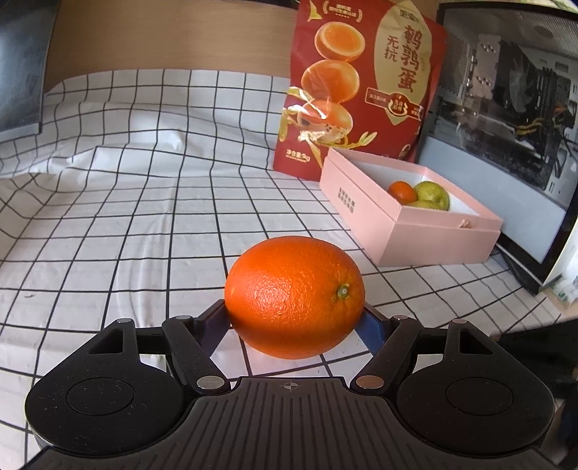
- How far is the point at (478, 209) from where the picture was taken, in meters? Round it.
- Approximately 0.32 m.
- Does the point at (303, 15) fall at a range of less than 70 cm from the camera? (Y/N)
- Y
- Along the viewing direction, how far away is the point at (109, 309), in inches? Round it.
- 6 in or so.
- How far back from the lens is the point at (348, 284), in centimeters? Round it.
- Somewhere near 12 cm.
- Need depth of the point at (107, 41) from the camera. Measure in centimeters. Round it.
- 28 cm, roughly.
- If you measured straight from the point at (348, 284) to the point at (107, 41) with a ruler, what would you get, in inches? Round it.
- About 20 in apart.
